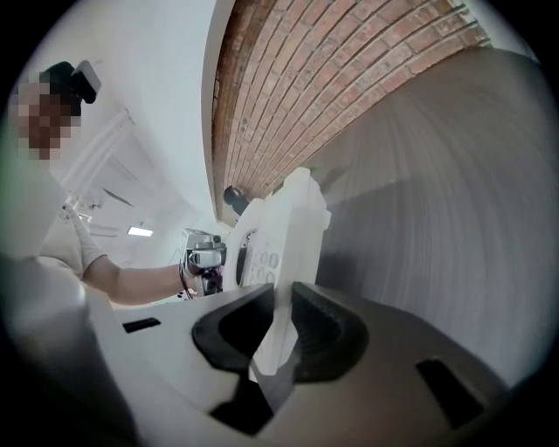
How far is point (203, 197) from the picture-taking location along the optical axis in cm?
214.7

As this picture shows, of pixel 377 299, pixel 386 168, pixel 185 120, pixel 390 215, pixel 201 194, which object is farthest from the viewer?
pixel 201 194

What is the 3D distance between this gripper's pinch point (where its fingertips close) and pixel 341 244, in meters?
0.123

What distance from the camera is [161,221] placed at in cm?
361.8

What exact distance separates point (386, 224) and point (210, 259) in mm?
257

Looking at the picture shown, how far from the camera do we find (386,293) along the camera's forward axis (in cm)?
9.6

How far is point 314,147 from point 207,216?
4314 mm

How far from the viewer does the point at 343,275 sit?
5.96 inches

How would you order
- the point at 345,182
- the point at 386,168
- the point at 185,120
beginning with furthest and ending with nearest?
the point at 185,120
the point at 345,182
the point at 386,168

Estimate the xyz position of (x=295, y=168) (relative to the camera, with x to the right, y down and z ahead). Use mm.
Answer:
(85, -340, 839)

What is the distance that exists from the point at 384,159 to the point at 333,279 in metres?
0.224

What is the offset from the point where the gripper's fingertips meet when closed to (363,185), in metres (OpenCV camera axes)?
(0.150, -0.113, 0.102)

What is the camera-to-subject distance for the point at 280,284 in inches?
4.17

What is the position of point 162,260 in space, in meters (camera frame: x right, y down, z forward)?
(-4.161, 1.437, 3.527)

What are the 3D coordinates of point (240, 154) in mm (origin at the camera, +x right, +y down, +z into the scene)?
(-334, -517, 956)

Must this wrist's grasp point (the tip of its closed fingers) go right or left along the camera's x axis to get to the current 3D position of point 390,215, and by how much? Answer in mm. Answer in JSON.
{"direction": "right", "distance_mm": 141}

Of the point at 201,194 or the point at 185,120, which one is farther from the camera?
the point at 201,194

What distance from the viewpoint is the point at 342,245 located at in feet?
0.594

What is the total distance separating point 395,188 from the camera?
14.7 centimetres

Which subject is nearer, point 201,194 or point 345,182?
point 345,182

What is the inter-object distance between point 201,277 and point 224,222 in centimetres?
416.0

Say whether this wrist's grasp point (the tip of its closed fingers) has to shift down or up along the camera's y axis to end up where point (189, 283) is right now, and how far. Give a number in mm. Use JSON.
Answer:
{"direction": "down", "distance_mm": 102}

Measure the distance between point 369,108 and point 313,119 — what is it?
24.7cm

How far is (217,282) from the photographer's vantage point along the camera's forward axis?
0.829ft

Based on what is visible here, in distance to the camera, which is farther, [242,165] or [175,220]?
[175,220]

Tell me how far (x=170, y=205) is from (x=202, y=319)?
5.285m

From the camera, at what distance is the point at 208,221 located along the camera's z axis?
4286 mm
